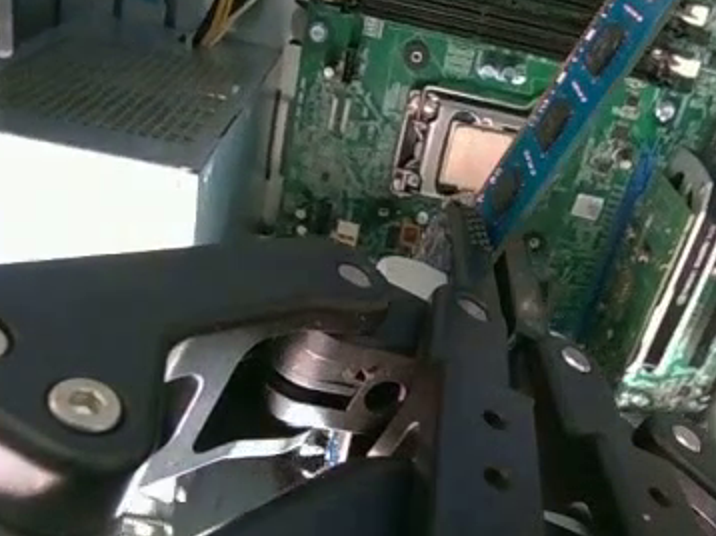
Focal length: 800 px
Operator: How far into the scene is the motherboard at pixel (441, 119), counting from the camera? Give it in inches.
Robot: 14 in
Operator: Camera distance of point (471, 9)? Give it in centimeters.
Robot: 33 cm
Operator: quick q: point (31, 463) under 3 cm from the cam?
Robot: No
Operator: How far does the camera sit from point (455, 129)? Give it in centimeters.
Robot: 36 cm
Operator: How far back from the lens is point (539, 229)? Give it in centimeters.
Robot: 38 cm
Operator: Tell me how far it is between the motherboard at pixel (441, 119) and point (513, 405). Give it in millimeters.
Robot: 270 mm
